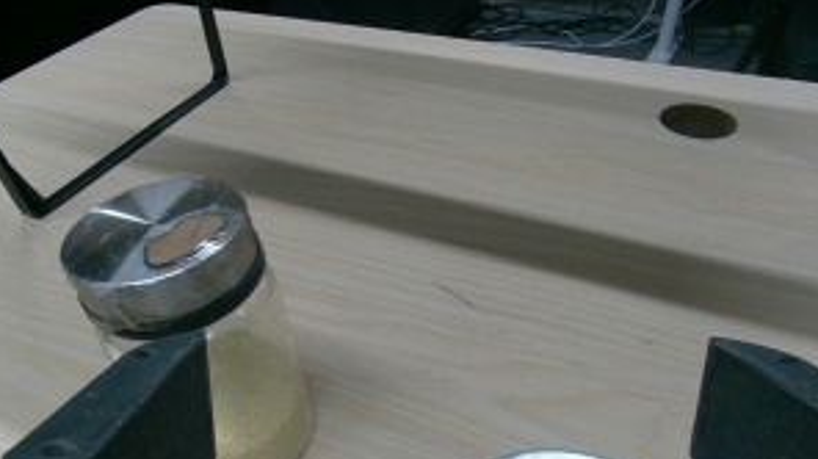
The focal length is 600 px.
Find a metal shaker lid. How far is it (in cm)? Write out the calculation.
Location: (158, 250)
Opposite edges: (78, 291), (249, 227)
Apparent span = √((249 - 78)² + (291 - 227)²) = 183 px
Actual span ≈ 4.9 cm
Depth = focal length · actual span / apparent span = 600 · 4.9 / 183 = 16.1 cm
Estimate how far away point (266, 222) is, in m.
0.352
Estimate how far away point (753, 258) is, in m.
0.308
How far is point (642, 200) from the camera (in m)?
0.348
